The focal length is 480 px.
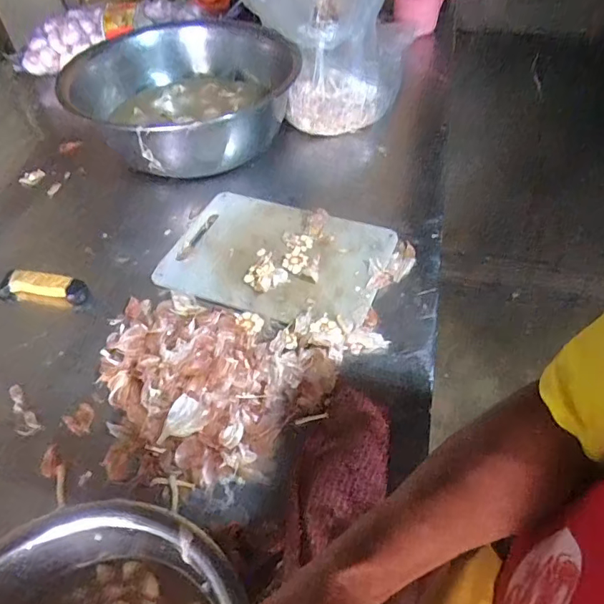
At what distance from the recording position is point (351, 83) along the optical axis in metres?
0.966

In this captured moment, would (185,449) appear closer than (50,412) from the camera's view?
Yes

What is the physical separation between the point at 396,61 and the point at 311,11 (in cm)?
25.1

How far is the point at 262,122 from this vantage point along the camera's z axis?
918 millimetres

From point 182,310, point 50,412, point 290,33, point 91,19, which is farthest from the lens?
point 91,19

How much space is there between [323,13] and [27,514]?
3.466ft

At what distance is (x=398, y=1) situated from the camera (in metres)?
1.217

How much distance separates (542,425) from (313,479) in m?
0.277

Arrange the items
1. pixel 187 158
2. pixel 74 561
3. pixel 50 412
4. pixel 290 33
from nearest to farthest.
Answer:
pixel 74 561, pixel 50 412, pixel 187 158, pixel 290 33

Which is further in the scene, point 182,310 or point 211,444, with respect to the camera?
point 182,310

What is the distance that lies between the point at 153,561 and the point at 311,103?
82.4cm

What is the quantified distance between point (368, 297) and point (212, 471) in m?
0.328

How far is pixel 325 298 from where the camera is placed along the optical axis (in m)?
0.708

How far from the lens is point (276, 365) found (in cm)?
61.3

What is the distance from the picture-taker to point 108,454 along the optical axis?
0.572 meters

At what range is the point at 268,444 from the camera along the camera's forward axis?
571 mm

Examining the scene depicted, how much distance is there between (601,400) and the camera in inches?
12.26

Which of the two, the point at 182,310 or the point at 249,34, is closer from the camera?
the point at 182,310

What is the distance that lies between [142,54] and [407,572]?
1.006 metres

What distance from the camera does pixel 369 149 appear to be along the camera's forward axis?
993mm

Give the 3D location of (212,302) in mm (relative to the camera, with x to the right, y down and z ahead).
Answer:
(-135, 0, 729)

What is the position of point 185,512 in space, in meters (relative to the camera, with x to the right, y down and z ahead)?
(-0.130, 0.236, 0.544)

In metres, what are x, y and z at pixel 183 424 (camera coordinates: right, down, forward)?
(-0.135, 0.141, 0.555)
